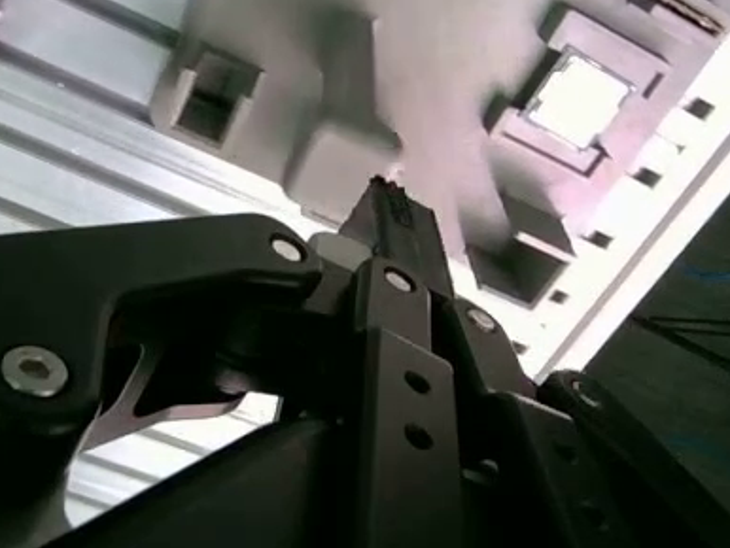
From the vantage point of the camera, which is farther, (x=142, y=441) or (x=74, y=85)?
(x=142, y=441)

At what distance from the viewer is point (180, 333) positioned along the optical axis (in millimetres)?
107

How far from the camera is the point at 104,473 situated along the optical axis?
0.48m

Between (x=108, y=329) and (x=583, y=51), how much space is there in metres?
0.29

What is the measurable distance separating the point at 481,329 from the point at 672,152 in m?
0.29

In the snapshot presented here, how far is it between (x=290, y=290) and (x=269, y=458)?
0.04m

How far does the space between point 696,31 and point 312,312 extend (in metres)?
0.27

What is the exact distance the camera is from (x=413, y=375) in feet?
0.33

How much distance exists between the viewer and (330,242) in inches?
5.62

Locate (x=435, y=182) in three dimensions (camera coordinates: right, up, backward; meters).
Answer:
(0.035, 0.045, -0.373)

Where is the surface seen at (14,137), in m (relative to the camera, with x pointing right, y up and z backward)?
(-0.174, 0.068, -0.363)

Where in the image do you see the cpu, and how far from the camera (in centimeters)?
(577, 97), 33.7 centimeters

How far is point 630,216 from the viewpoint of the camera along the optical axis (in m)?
0.39

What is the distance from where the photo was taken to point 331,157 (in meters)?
0.21

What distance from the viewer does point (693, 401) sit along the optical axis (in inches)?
62.78

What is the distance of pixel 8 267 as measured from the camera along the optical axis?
3.39 inches

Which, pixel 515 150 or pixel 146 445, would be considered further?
pixel 146 445

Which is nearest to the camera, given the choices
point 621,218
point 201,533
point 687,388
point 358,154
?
point 201,533
